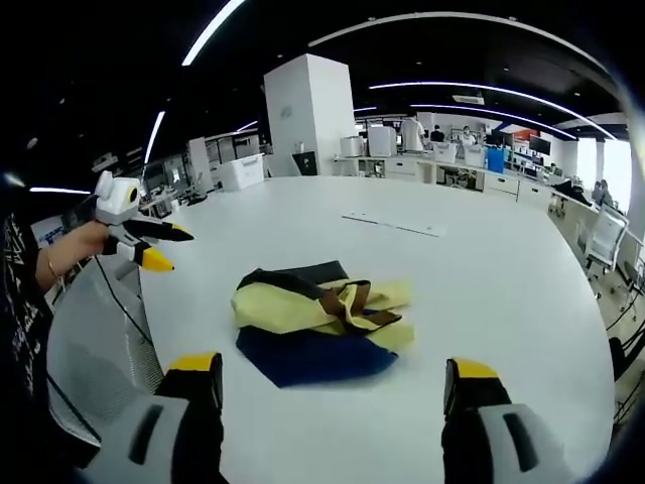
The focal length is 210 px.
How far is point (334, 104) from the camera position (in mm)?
2555

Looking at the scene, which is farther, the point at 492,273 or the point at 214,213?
the point at 214,213

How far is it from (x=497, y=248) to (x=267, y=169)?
6.249 feet

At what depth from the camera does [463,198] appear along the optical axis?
737 millimetres

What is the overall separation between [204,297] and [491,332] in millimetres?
480

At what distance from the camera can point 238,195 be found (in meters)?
1.202

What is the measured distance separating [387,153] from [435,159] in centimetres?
57.9

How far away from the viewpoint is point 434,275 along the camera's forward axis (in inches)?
13.37

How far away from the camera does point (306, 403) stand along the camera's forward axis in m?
0.181

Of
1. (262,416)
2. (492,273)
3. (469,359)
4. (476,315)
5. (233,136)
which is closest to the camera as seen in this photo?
(262,416)

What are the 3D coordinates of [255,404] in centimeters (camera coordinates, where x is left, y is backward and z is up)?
(8.2, -18.0, -15.8)

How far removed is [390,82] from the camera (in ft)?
11.447

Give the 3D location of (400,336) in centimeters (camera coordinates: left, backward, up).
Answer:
(-7.5, -20.8, -8.3)

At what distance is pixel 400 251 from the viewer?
421 mm

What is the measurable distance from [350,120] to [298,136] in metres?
0.926

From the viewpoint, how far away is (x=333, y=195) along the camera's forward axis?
34.32 inches

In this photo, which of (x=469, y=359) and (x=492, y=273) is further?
(x=492, y=273)

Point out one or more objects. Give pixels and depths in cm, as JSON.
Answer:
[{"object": "garment", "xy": [318, 321], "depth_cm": 23.0}, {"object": "table", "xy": [484, 282], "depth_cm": 30.2}, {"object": "strip", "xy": [393, 223], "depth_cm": 54.7}]
